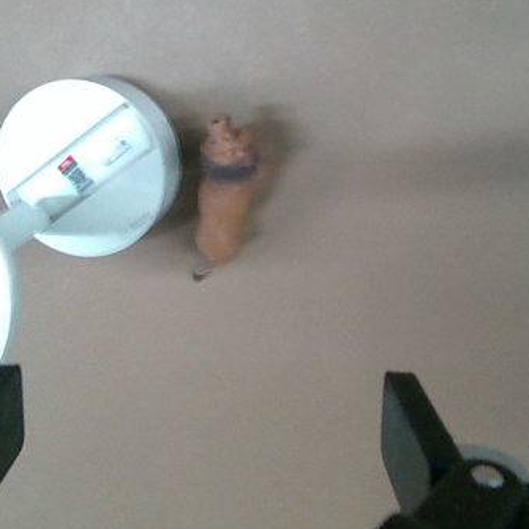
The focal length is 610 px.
Relative to where the jaws point in the wrist view, the brown plush located at column 231, row 168 is 50 millimetres up.
Ignoring sideways offset, the brown plush located at column 231, row 168 is ahead of the fingertips along the approach axis by 178 millimetres.
The lateral move that lines the hand up with the brown plush located at column 231, row 168 is 4 millimetres right.
